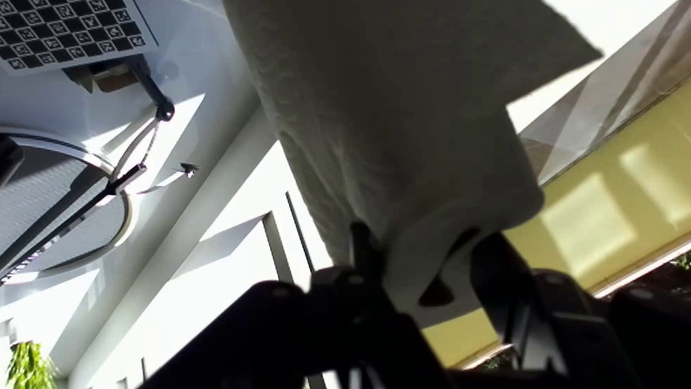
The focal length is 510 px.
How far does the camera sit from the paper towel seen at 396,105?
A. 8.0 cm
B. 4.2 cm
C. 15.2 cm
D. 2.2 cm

C

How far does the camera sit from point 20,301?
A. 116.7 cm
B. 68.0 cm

A

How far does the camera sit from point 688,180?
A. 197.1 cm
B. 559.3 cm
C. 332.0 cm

C

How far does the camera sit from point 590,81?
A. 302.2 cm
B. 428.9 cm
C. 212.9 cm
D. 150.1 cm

A

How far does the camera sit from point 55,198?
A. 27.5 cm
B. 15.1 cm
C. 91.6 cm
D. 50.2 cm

C

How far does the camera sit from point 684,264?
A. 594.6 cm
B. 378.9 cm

B

